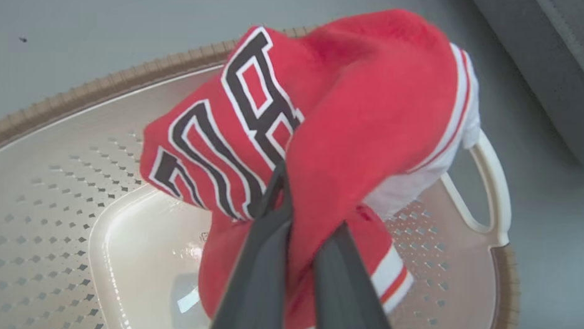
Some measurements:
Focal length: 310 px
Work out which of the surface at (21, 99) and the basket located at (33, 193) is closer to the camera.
The basket located at (33, 193).

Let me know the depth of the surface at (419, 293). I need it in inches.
9.2 in.

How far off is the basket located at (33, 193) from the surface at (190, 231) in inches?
5.3 in.

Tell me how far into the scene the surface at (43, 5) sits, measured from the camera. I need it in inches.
13.5 in.

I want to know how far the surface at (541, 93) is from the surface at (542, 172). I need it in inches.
3.9 in.

